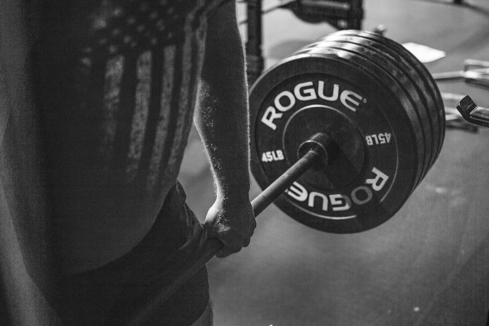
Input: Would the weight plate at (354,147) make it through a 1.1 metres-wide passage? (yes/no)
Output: yes
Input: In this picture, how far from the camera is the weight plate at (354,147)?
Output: 1.88 metres
